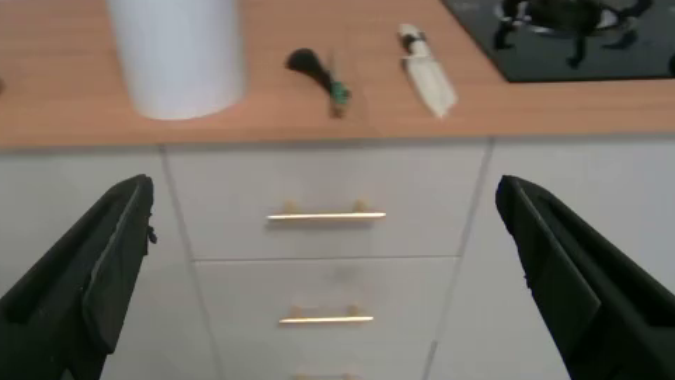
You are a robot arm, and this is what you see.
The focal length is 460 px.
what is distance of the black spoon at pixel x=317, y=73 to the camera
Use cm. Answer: 57.5 cm
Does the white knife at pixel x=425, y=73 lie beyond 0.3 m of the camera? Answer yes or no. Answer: yes
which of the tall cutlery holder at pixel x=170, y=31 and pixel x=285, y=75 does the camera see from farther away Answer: pixel x=285, y=75
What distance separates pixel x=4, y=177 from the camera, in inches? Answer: 20.7 in
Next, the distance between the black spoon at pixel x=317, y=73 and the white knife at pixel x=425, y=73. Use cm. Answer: 13.4 cm
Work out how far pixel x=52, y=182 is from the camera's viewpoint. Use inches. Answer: 21.0 in
